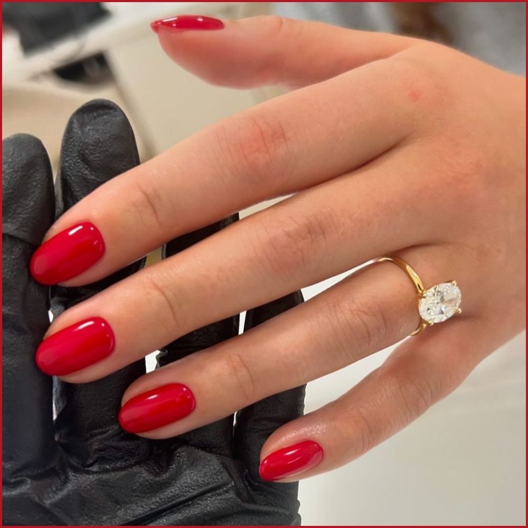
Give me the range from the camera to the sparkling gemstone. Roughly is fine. Approximately 20 cm.
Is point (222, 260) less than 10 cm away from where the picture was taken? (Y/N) N.
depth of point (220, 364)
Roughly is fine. Roughly 19 cm from the viewpoint.
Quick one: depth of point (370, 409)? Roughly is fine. Looks like 21 cm.
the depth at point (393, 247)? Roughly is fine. It's about 20 cm away.
